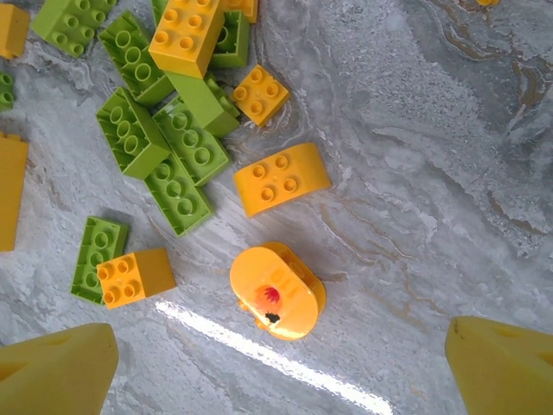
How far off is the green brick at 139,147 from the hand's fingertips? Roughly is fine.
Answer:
Around 18 cm
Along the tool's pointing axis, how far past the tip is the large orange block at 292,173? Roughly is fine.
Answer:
Around 14 cm
